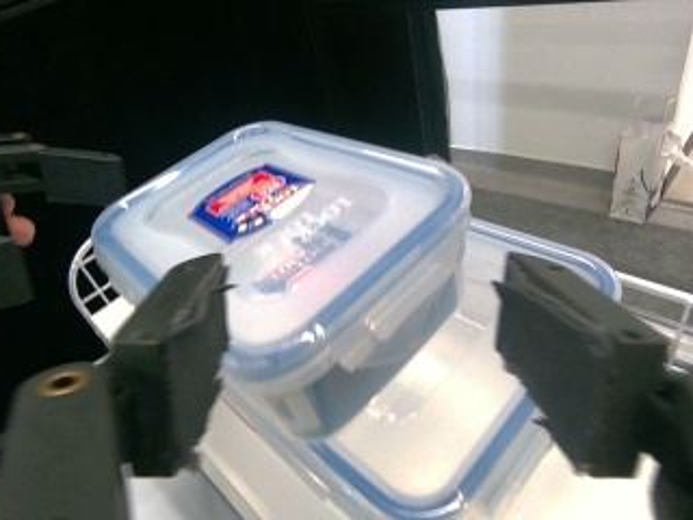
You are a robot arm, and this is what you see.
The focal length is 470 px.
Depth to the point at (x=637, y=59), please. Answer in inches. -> 51.7 inches
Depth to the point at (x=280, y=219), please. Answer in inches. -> 6.1 inches
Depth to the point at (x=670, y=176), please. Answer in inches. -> 60.6 inches
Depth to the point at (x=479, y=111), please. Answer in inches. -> 69.8 inches
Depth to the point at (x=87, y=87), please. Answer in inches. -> 39.5 inches
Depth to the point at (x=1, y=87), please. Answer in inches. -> 34.8 inches
